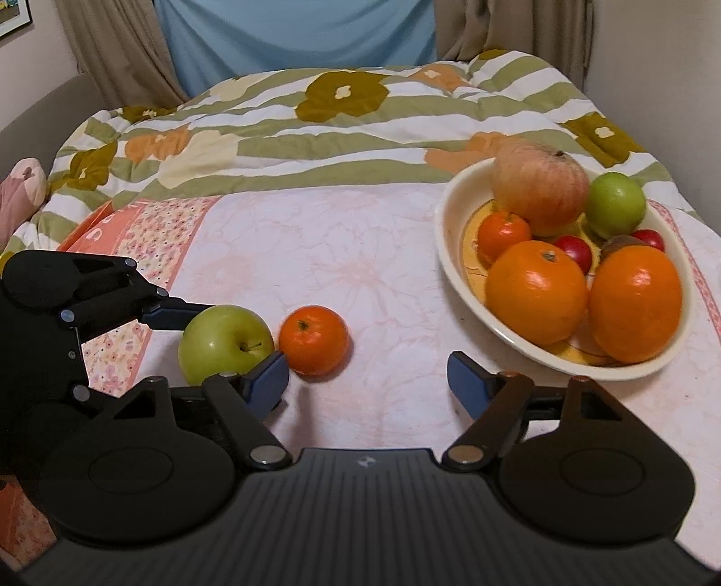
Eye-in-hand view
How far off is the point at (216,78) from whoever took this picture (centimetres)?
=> about 121.4 centimetres
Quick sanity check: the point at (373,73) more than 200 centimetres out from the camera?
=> no
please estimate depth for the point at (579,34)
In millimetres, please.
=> about 815 millimetres
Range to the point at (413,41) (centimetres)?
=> about 112.4 centimetres
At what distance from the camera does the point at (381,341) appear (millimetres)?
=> about 194 millimetres
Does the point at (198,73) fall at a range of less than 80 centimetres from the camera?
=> no
